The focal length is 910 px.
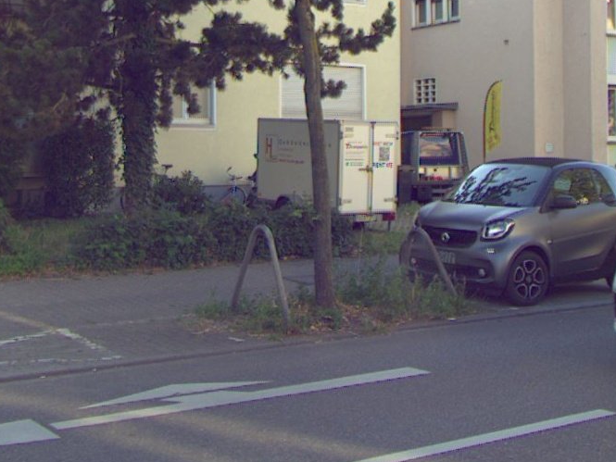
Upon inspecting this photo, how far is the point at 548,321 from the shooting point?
893cm

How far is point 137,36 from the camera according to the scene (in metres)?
14.0

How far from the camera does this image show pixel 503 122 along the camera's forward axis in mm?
28623

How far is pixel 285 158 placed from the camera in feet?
55.1

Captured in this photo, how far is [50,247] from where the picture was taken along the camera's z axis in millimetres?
11816

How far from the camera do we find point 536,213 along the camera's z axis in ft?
34.6

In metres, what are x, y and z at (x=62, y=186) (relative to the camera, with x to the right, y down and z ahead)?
(-4.70, -0.80, 17.01)

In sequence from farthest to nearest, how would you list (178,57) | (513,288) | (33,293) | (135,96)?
(135,96) > (178,57) > (513,288) > (33,293)

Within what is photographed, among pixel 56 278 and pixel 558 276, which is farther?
pixel 558 276

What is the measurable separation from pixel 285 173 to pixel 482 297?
716 centimetres

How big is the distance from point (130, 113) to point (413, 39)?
65.6 ft

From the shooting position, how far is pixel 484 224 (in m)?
10.4

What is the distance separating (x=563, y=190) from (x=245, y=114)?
1204 cm

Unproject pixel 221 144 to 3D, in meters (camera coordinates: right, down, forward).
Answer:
(-2.06, -1.94, 21.35)

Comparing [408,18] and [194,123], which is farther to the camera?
[408,18]

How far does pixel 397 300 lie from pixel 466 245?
1474mm

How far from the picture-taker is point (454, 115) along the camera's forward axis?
1185 inches

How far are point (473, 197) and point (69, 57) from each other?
197 inches

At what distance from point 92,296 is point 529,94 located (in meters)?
20.8

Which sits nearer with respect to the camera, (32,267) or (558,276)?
(32,267)

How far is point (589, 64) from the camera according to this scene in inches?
1097

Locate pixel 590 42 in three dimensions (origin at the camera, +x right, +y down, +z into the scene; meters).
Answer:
(8.23, -5.40, 27.83)

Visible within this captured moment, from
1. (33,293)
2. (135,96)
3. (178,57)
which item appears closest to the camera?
(33,293)
